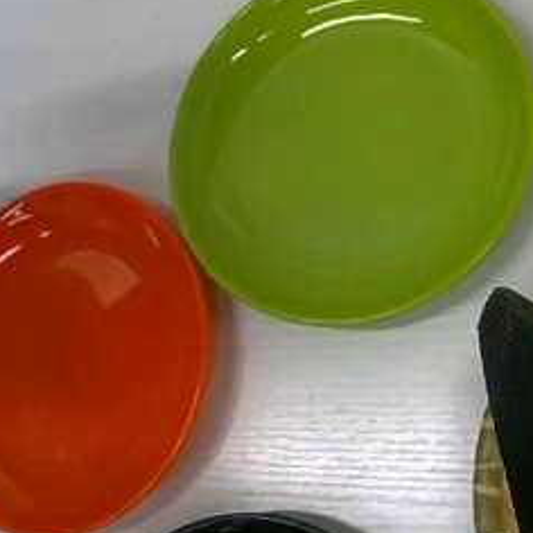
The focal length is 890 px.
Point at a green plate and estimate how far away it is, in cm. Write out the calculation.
Pixel: (355, 134)
Edges: (216, 280), (491, 5)
Span in pixels = √((491 − 216)² + (280 − 5)²) = 389 px
Physical span ≈ 14.9 cm
Distance from the camera = focal length × physical span / span in pixels = 890 × 14.9 / 389 = 34.1 cm
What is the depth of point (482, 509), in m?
0.283
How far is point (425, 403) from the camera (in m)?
0.321
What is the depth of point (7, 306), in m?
0.406
